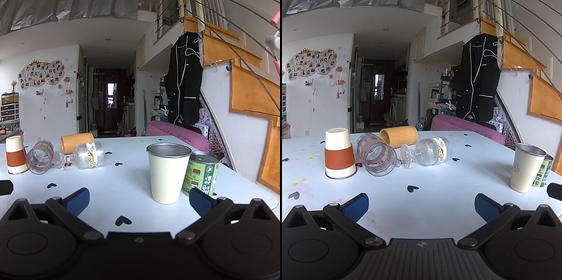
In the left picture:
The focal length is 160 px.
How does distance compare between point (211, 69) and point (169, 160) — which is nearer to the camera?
point (169, 160)

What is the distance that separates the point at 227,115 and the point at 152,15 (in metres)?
1.663

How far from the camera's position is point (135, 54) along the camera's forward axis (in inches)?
111.78

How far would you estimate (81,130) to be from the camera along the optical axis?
287.8 cm

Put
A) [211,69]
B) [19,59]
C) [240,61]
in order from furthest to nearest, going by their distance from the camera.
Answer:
[19,59] → [211,69] → [240,61]

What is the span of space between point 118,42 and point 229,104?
2.334 m

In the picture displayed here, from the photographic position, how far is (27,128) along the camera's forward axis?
91.24 inches

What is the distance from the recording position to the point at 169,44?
1.210 meters

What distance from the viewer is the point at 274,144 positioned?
0.436m

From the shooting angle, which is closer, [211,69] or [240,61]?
[240,61]

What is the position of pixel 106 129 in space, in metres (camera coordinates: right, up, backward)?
(-0.974, 0.309, -4.599)

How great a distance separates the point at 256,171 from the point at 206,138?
0.343 m

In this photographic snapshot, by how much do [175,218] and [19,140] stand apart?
1.496 feet

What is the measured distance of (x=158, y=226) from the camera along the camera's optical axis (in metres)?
0.226

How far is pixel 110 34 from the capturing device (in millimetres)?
1950

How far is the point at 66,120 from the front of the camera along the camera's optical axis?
247.1cm

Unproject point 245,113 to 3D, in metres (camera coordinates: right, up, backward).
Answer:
(0.431, 0.117, -0.551)

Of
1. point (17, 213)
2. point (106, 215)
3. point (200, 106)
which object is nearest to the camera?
point (17, 213)

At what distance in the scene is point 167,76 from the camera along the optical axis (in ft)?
3.898

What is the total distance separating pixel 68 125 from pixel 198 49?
7.570 feet

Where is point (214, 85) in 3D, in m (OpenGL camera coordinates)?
(0.385, 0.287, -0.738)

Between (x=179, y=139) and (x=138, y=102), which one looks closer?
(x=179, y=139)

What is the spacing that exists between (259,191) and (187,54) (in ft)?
2.999
